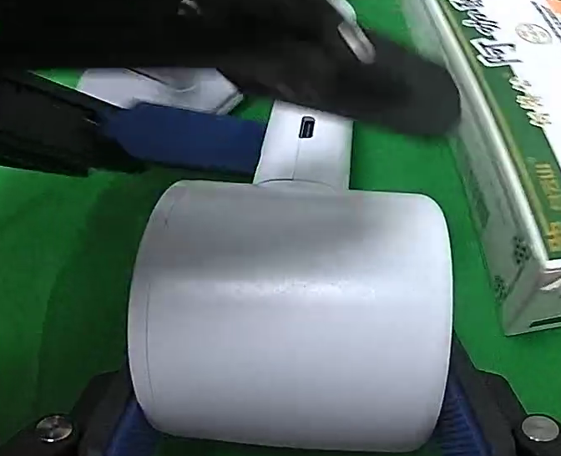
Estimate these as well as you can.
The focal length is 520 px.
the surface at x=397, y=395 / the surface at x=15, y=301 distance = 4.8 inches
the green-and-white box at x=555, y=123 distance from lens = 4.8 inches
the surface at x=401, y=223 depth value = 3.7 inches
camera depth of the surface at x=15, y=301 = 5.8 inches
